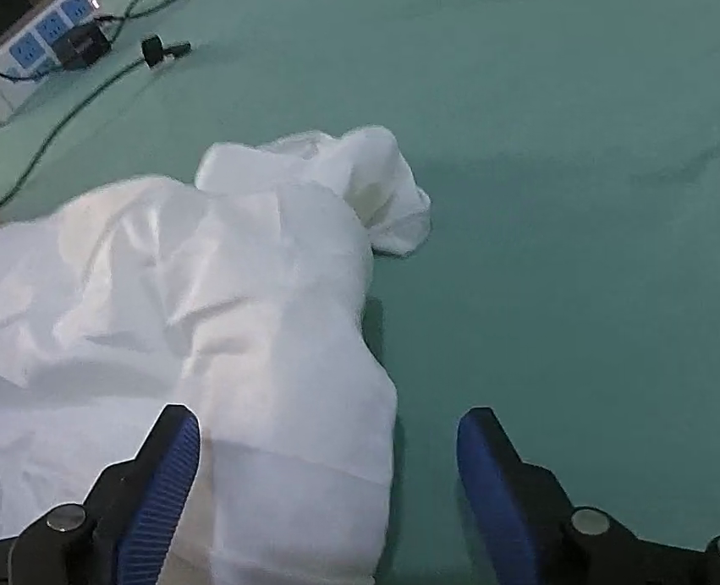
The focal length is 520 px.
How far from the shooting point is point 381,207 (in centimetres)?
20.1

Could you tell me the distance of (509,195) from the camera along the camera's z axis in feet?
0.701

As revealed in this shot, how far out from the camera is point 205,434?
0.414ft

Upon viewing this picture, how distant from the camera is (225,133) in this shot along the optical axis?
301 mm

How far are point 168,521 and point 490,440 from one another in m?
0.067

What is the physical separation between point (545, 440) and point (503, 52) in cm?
22.1

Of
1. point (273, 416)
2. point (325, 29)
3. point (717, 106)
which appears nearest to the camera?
point (273, 416)

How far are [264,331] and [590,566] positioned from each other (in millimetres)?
97

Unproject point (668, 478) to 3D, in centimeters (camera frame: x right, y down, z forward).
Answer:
(9.7, 5.7, 13.5)

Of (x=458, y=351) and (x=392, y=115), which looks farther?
(x=392, y=115)

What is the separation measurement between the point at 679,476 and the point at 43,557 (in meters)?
0.165

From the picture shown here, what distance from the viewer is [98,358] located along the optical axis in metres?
0.150

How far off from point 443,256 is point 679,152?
123mm

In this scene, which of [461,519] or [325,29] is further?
[325,29]

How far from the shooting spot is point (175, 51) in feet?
1.297

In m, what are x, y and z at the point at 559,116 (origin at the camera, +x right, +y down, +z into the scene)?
(0.098, -0.085, 0.233)

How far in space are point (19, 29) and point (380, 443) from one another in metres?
1.837

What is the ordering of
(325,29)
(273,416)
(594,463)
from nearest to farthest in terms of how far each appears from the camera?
(273,416) < (594,463) < (325,29)

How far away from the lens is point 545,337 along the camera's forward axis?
6.87 inches

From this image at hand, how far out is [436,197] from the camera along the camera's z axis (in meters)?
0.224

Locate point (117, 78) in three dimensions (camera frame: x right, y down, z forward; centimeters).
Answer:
(-21.9, -19.6, 41.2)

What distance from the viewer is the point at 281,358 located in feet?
0.428

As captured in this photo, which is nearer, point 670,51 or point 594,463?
point 594,463
